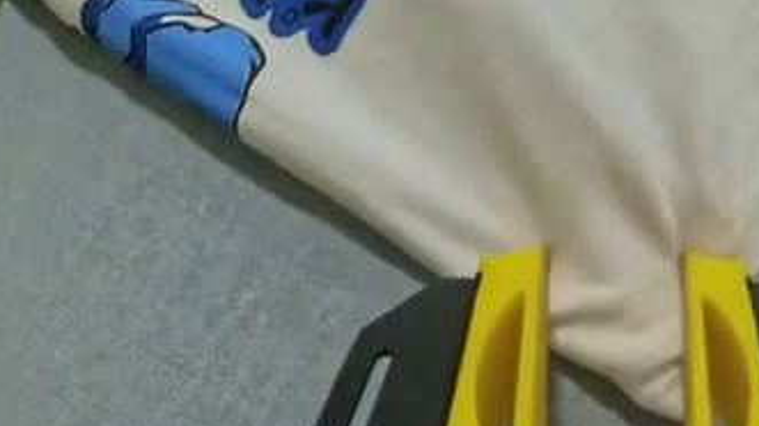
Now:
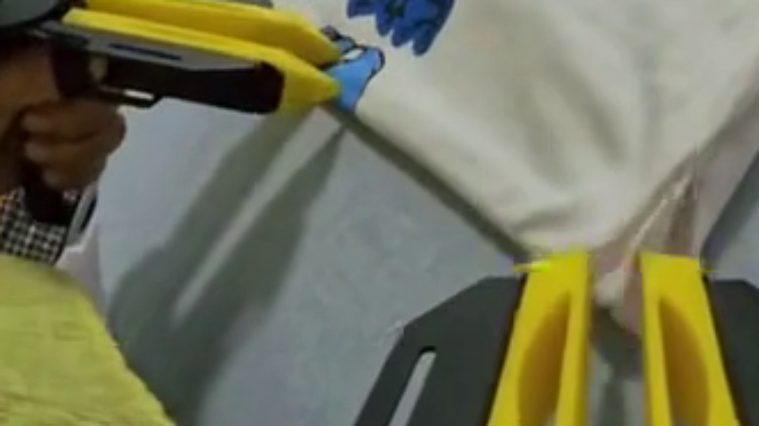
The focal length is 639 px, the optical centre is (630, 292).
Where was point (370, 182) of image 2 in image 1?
[274, 236]
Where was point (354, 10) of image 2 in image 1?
out of view
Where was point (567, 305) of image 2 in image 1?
moved
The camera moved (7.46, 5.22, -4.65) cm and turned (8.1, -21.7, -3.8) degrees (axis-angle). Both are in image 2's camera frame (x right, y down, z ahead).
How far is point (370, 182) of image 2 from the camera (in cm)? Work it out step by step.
Match in image 1: (274, 236)
Lens distortion: too large to triangulate
Estimated depth ≈ 25.4 cm
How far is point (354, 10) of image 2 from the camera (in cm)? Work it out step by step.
Match in image 1: out of view, so can't triangulate
Estimated depth ≈ 29.1 cm
